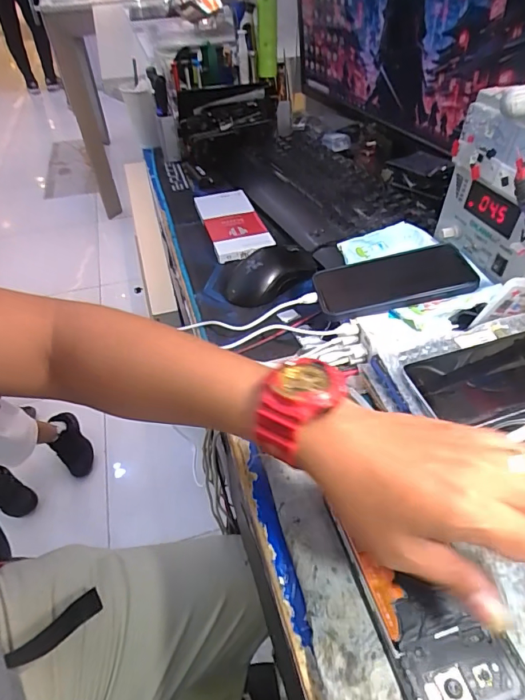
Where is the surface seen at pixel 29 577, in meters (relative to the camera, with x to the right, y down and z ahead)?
(-0.270, 0.263, 0.511)

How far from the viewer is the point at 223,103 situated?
798mm

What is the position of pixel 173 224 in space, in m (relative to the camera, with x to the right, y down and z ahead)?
(-0.138, -0.195, 0.686)

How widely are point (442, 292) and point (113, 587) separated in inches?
19.28

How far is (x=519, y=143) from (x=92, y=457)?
1.329 metres

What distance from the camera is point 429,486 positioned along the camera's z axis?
0.234 metres

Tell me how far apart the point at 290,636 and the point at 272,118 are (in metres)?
0.846

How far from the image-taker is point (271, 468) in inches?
14.55

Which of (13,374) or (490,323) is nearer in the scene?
(13,374)

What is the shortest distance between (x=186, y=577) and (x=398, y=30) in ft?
2.806

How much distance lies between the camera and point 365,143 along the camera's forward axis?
2.497 feet

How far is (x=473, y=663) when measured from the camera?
0.263 metres

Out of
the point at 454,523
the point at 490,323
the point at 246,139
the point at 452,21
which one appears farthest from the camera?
the point at 246,139

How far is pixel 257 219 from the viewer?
2.203 ft

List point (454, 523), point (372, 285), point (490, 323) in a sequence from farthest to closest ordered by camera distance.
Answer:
point (372, 285), point (490, 323), point (454, 523)

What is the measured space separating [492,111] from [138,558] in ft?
2.088

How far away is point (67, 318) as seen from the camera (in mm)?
345

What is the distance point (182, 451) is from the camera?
1.377 metres

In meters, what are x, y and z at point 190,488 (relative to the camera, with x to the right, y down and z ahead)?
(-0.221, 0.426, 1.358)

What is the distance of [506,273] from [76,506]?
131.8cm

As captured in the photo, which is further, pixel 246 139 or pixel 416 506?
pixel 246 139

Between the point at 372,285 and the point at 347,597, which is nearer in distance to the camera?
the point at 347,597

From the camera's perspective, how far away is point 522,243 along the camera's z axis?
0.421m
